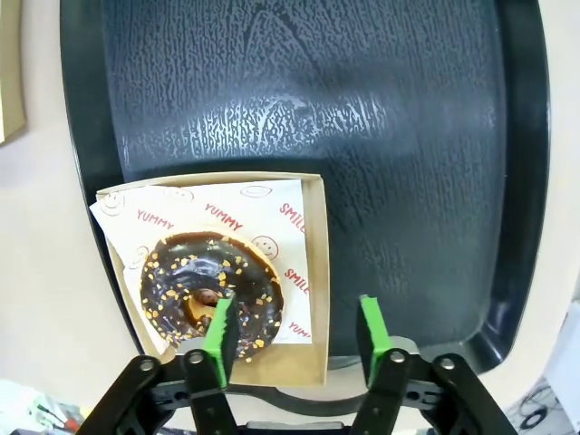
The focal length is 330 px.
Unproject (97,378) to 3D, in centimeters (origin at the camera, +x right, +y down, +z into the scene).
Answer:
(-21.4, 17.0, 29.1)

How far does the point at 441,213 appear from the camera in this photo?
0.624ft

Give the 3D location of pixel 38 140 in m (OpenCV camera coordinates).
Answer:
(-0.200, -0.067, 0.199)

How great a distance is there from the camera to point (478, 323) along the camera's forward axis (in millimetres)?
218

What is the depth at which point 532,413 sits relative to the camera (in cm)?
135.9

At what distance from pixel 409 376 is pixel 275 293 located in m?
0.102

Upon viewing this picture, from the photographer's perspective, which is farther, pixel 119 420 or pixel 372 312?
pixel 372 312

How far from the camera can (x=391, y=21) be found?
0.153 m

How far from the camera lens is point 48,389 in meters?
0.324

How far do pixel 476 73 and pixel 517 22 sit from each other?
46 mm

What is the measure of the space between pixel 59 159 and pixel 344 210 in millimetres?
213

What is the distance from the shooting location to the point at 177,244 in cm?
17.5

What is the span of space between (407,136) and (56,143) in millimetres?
246

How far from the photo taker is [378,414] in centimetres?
7.3

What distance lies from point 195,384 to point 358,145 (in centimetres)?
14.7

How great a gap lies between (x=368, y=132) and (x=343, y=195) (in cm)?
4.0

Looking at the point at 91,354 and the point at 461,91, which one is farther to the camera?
the point at 91,354

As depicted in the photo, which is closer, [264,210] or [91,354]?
[264,210]

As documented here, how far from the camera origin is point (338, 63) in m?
0.165

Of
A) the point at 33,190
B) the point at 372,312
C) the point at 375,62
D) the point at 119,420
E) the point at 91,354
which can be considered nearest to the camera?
the point at 119,420

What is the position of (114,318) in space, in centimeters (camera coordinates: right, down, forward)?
(-15.5, 8.3, 25.3)

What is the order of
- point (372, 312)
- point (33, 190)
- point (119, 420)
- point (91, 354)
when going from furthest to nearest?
point (91, 354) > point (33, 190) > point (372, 312) > point (119, 420)

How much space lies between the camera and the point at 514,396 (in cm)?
25.6
